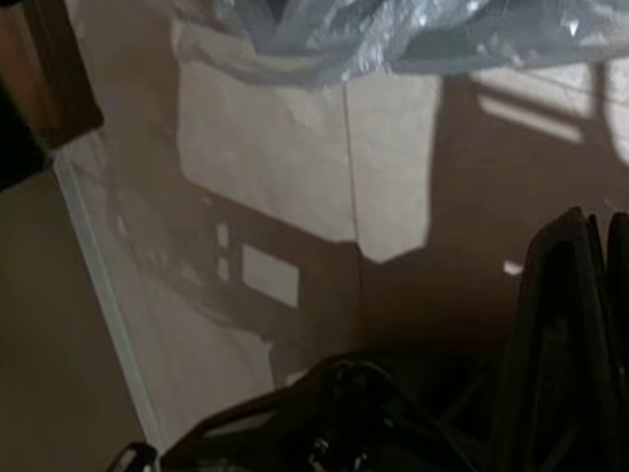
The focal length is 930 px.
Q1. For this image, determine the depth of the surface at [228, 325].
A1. I'd say 100.0 centimeters.

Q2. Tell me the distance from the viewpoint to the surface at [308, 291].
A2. The surface at [308, 291] sits about 87.5 centimeters away.

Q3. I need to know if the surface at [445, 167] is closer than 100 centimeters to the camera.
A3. yes

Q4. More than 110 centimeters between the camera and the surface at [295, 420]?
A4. no

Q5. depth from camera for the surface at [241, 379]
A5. It's 104.3 centimeters away.

